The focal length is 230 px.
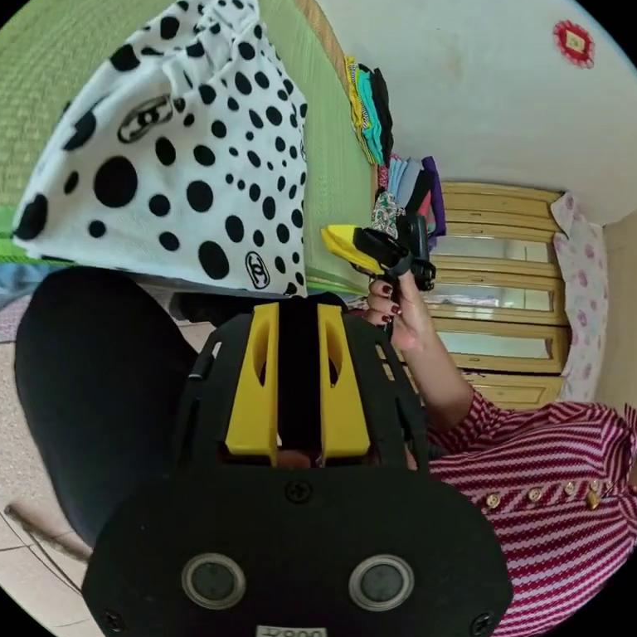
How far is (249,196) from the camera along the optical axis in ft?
0.809

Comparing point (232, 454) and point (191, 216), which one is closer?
point (232, 454)

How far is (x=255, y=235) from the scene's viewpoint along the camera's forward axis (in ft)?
0.868

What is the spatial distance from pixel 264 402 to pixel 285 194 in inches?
12.89

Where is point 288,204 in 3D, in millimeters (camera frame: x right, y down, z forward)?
(-44, -174, 328)

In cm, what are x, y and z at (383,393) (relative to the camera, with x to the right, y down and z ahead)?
(2.3, 2.6, 7.9)

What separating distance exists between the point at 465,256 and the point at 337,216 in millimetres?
1756

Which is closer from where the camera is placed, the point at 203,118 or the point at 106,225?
the point at 106,225

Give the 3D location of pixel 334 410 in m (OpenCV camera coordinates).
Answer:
(0.006, 0.030, 0.072)

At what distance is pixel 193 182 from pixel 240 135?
4.00 inches

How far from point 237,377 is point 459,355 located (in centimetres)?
216.2

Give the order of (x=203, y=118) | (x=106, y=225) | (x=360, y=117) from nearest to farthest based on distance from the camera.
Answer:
(x=106, y=225) < (x=203, y=118) < (x=360, y=117)

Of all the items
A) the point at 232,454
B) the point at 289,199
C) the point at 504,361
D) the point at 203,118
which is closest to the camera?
the point at 232,454

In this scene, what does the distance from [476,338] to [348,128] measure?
1884 mm

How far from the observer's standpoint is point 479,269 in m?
1.757

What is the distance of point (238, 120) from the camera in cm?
20.1

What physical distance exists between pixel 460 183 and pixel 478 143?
22.10 inches

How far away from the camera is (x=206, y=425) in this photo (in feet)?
0.209

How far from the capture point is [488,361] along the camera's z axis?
1702 millimetres

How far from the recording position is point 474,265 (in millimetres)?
1774

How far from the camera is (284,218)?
321 mm

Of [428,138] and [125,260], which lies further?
[428,138]

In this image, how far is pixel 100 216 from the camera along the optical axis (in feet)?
0.337
